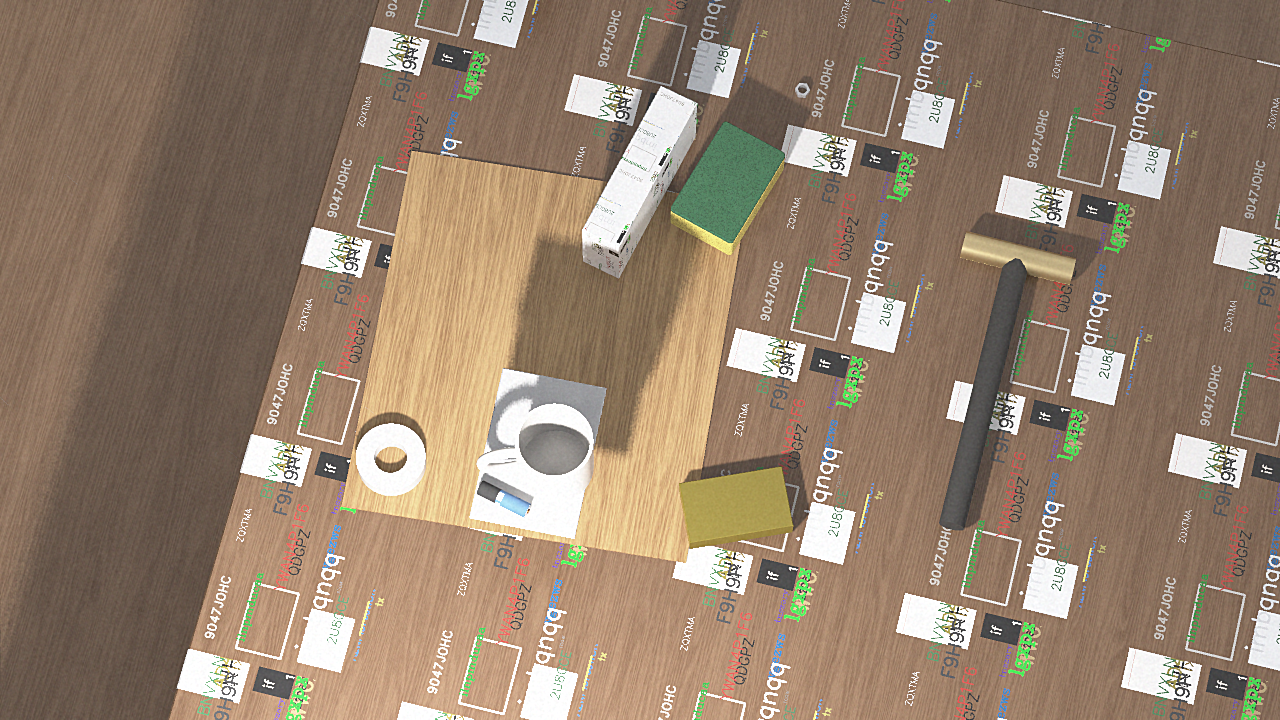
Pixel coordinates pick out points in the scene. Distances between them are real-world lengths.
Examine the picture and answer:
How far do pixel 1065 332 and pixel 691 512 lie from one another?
413 mm

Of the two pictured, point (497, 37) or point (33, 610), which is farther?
point (33, 610)

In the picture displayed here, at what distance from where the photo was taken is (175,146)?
450.0cm

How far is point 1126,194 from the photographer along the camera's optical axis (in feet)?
12.500

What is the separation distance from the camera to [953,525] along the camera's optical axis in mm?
3690

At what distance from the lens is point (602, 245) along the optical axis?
3.708 m

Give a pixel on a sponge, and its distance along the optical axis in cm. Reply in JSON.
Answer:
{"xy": [727, 188], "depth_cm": 376.4}

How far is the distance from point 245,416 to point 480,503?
0.904 meters

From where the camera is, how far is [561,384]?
3587 mm

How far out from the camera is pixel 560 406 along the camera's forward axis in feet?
11.474

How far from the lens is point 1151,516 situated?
3.711m

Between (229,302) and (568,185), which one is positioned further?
(229,302)

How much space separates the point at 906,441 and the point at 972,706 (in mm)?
267

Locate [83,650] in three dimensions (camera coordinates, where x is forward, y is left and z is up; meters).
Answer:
(4.318, 0.622, -0.325)

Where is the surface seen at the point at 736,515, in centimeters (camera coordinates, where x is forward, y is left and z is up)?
(368.0, -9.2, -14.8)

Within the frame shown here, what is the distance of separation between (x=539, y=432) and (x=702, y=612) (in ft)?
0.850

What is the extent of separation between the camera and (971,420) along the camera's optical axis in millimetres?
3714
